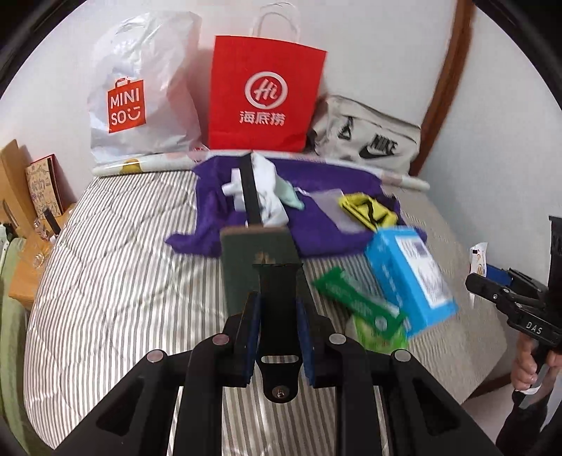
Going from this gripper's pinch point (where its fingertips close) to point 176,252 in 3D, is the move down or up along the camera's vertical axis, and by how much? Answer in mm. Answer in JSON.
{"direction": "up", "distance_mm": 24}

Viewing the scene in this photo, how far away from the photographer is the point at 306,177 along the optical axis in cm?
41.5

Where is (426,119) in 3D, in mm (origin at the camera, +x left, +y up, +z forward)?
(-544, 456, 550)

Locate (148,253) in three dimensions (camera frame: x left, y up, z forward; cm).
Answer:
(17.6, -1.3, 25.7)

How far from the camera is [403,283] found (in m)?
0.239

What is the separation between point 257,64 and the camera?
30.8cm

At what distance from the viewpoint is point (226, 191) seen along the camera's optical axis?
0.304 m

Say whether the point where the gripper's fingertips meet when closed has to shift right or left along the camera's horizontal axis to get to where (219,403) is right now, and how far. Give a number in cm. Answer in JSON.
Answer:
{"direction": "left", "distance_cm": 1.7}

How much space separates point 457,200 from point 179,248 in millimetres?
797

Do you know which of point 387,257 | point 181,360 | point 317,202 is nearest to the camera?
point 181,360

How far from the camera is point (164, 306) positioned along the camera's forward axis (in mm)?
216

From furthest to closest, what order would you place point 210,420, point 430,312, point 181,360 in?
point 430,312, point 181,360, point 210,420

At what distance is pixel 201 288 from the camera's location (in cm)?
24.2

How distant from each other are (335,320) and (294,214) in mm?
177

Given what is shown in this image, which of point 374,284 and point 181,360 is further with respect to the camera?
point 374,284

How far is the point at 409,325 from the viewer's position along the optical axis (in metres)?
0.222

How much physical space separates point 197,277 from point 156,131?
11.46 inches

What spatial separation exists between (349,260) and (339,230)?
0.049 meters

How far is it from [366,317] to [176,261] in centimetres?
24.5

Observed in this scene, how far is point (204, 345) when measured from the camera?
7.1cm

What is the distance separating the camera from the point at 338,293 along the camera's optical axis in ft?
0.853

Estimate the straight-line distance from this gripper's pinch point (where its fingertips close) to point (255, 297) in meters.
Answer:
0.025

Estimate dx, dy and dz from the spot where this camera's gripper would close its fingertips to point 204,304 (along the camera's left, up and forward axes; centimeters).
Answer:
(8.3, -3.4, 9.9)

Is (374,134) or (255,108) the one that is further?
(374,134)

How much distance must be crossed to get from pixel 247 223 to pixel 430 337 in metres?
0.324

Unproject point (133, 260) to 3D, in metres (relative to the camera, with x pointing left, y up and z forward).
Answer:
(0.194, -0.022, 0.243)

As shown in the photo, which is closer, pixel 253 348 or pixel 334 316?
pixel 253 348
